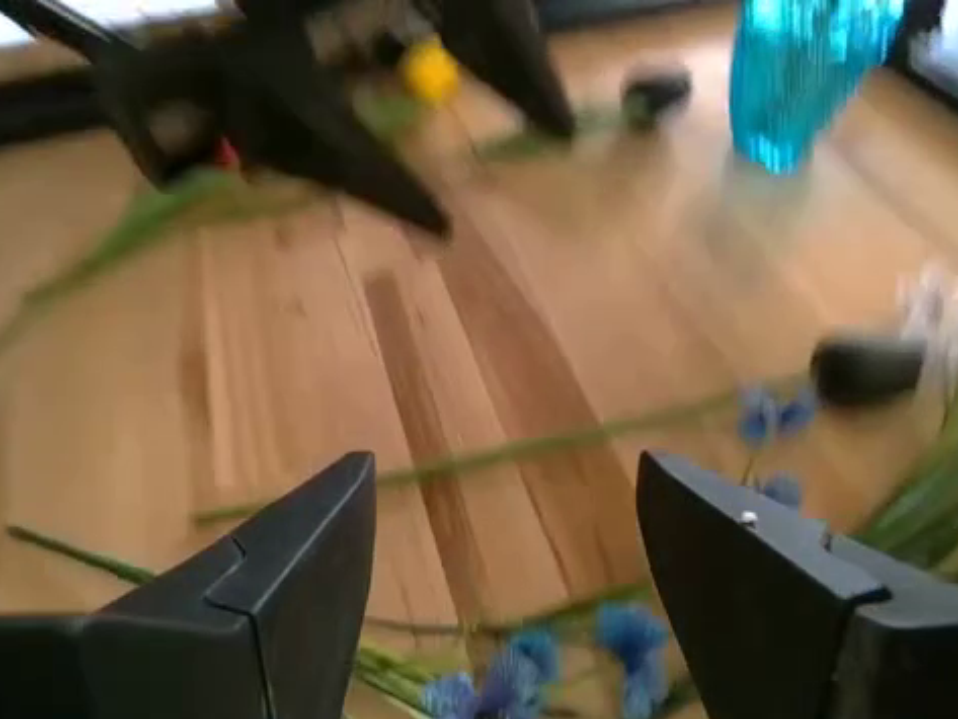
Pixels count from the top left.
Operator: Answer down or up: on screen, which way is the blue vase near (813, 43) from the dark tulip near (867, 365)?
Robot: up
Operator: In the robot's view, is the dark tulip near (867, 365) wider than 20 mm? (Y/N)
Robot: Y
Operator: Which horizontal direction must the blue vase near (813, 43) itself travel to be centred in the picture?
Robot: left
Operator: To be horizontally centred in the wrist-camera photo, does the dark tulip near (867, 365) need to move right or left?
Robot: left
